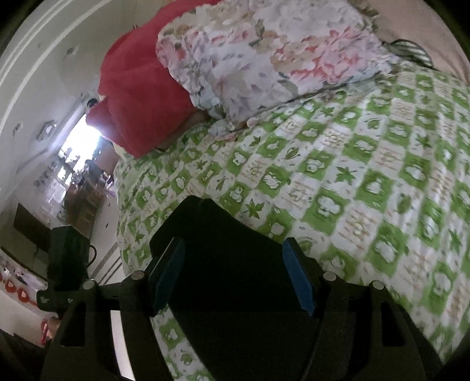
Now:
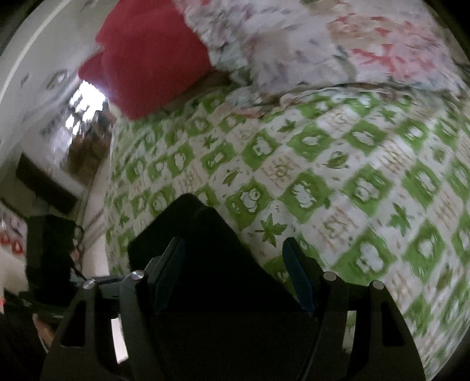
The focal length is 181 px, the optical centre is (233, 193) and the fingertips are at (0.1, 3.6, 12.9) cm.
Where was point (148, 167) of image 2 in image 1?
[154, 193]
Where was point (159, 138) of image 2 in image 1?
[159, 170]
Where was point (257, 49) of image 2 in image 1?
[224, 89]
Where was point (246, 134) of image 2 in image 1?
[227, 153]
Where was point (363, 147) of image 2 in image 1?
[309, 139]
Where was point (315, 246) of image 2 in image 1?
[285, 208]
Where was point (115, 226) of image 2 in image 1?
[132, 244]
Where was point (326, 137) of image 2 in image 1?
[283, 140]
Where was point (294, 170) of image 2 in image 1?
[263, 168]
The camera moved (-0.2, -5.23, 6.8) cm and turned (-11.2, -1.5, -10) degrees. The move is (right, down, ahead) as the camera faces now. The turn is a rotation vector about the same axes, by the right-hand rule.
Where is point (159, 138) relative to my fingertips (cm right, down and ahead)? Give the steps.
Match in image 1: (159, 170)
Lens distortion: too large to triangulate
Estimated depth ≈ 30.5 cm
Right of the camera ≈ -13.8 cm
Down from the camera ≈ -10.2 cm
Offset = (right, down, depth) − fingertips = (-13.8, -10.2, 30.5) − (0.1, 3.6, 12.9) = (-13.9, -13.8, 17.6) cm
Between the fingers? no
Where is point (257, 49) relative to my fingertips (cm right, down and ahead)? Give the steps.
Match in image 1: (224, 89)
Lens distortion: too large to triangulate
Estimated depth ≈ 17.9 cm
Right of the camera ≈ 3.1 cm
Down from the camera ≈ -18.7 cm
Offset = (right, down, depth) − fingertips = (3.1, -18.7, 17.9) − (0.1, 3.6, 12.9) = (3.0, -22.3, 5.0) cm
Between the fingers? no
